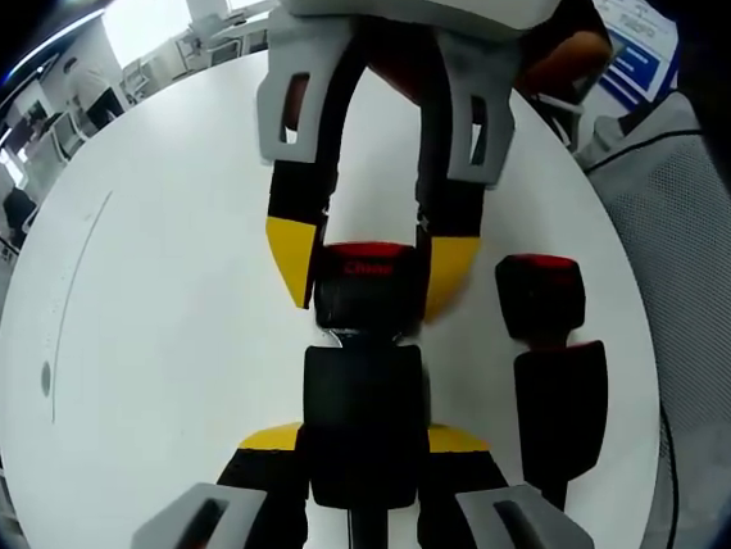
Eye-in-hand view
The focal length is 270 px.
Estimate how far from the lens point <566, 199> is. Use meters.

Looks like 0.191 meters.

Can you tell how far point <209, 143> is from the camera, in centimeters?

About 23.2 centimeters.

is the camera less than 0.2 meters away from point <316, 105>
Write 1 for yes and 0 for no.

1

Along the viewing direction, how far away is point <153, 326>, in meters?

I'd estimate 0.146 meters.

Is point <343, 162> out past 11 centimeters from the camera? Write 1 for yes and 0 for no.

1

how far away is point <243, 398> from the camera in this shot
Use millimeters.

The depth is 128 millimeters.

